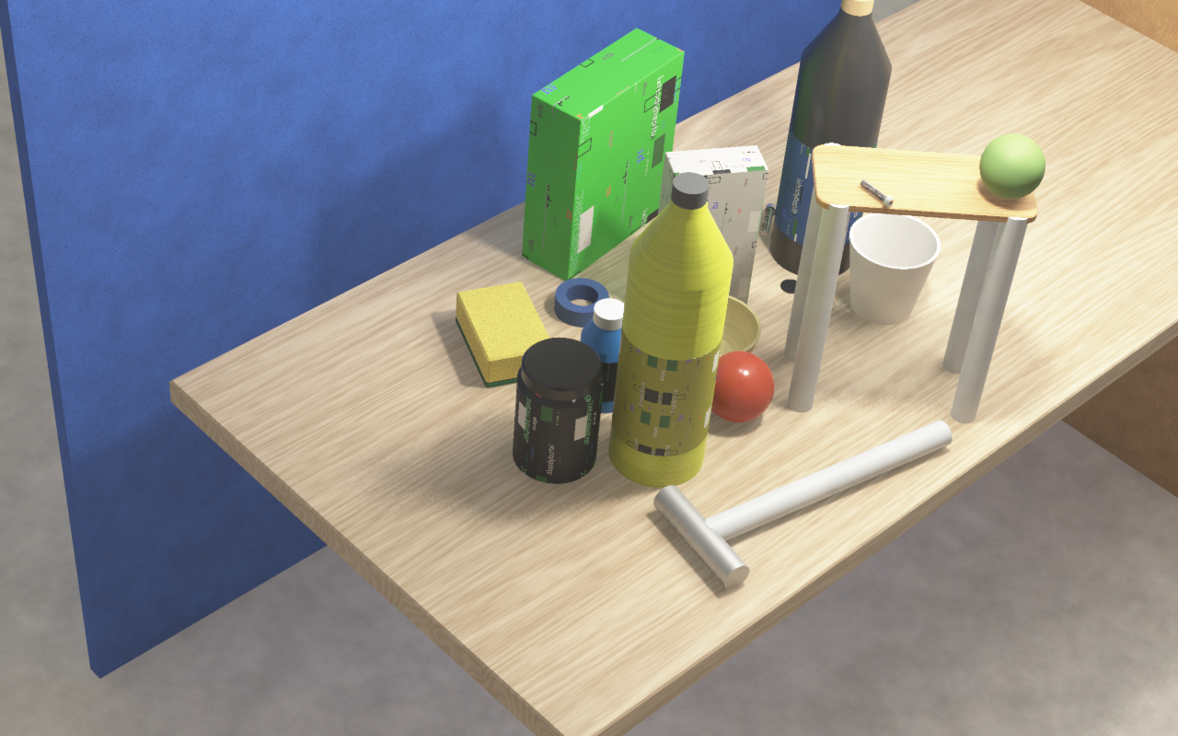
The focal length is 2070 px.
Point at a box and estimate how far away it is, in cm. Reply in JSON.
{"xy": [599, 152], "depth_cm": 200.5}
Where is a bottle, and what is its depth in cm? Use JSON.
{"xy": [670, 340], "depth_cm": 175.6}
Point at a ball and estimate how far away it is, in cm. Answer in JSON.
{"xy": [1012, 166], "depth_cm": 178.2}
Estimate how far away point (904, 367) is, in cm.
202.0
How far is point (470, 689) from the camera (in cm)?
246.1
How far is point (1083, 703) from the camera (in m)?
2.512
